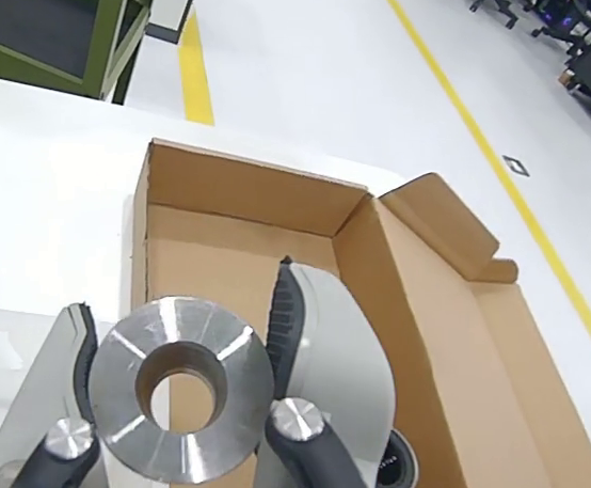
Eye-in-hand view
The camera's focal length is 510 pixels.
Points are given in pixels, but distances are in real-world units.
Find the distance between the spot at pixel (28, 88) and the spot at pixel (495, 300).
56.2 cm
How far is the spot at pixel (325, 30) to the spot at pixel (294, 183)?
240.3 cm
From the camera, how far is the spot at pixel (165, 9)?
185.9 cm
